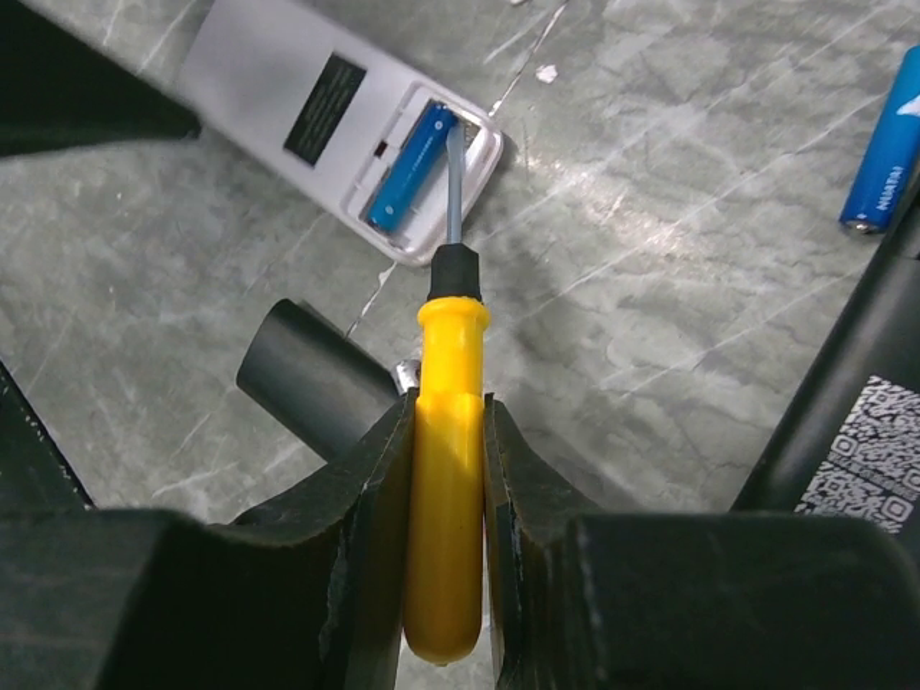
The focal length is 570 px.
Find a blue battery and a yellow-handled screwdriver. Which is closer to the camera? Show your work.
Blue battery: at (423, 150), depth: about 17.7 cm
Yellow-handled screwdriver: at (442, 611), depth: about 10.9 cm
Comparison: 10.9 < 17.7
Closer: yellow-handled screwdriver
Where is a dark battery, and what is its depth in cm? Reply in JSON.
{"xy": [841, 456], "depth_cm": 12.6}
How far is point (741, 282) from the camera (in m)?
0.150
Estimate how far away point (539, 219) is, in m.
0.176
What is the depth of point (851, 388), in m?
0.126
